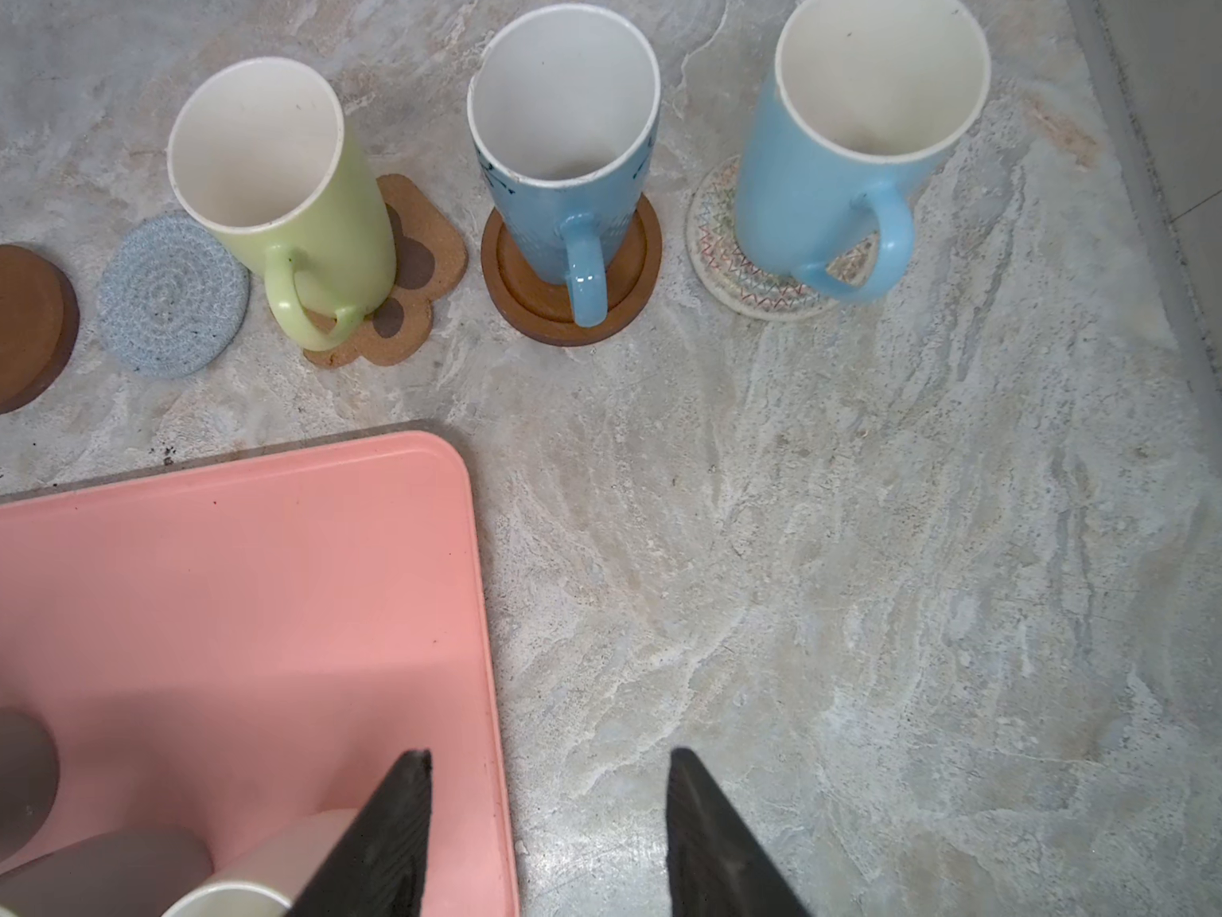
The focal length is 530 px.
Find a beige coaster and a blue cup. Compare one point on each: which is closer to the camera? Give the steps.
Beige coaster: pixel (391, 334), depth ≈ 33.0 cm
Blue cup: pixel (873, 95), depth ≈ 25.8 cm
Compare the depths: 25.8 < 33.0
Answer: blue cup
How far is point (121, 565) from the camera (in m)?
0.326
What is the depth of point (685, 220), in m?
0.333
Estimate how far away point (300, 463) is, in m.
0.322
